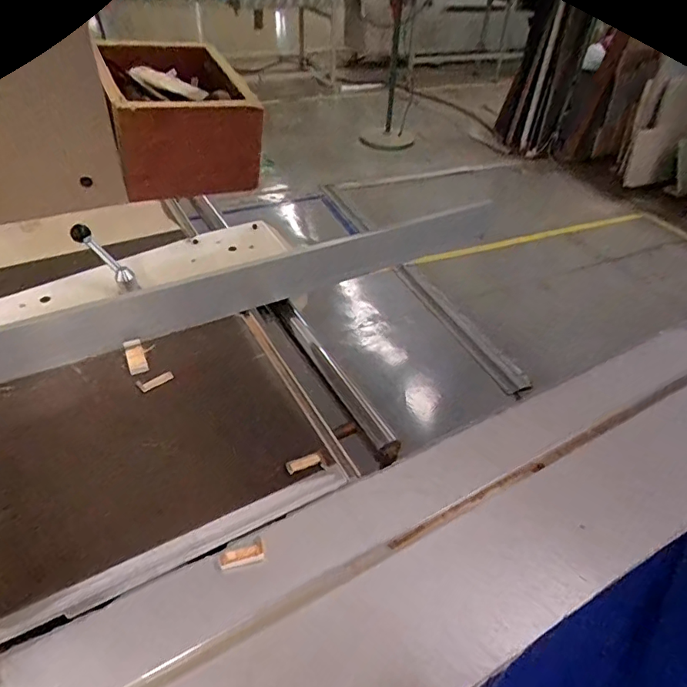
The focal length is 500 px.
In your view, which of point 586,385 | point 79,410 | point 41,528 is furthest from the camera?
point 586,385

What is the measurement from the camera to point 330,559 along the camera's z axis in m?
0.595

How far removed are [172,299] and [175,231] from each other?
0.631ft

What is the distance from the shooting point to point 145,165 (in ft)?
1.156

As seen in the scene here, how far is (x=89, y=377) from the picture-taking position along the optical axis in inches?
30.06

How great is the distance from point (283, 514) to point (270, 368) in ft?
0.844

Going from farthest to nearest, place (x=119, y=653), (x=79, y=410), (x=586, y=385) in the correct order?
1. (x=586, y=385)
2. (x=79, y=410)
3. (x=119, y=653)

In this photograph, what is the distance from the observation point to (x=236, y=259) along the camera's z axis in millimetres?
931

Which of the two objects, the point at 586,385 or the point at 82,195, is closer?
the point at 82,195

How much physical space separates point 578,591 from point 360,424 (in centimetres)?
35.4

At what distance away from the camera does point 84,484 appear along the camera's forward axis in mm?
638

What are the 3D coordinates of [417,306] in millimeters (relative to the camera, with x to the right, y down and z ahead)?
(332, -163, 2218)

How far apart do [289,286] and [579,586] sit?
680 mm

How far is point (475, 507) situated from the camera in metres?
0.644

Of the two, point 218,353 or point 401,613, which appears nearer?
point 401,613

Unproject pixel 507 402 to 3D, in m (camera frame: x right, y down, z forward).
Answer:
(0.660, 0.238, 2.004)

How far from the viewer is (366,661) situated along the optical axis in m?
0.519

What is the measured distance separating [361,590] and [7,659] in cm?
36.1

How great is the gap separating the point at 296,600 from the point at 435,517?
0.654 ft

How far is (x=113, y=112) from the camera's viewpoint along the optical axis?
1.058ft

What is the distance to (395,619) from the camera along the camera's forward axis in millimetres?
550

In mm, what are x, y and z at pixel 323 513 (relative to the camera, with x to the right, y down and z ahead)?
(-26, 212, 621)

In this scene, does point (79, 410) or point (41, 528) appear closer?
point (41, 528)
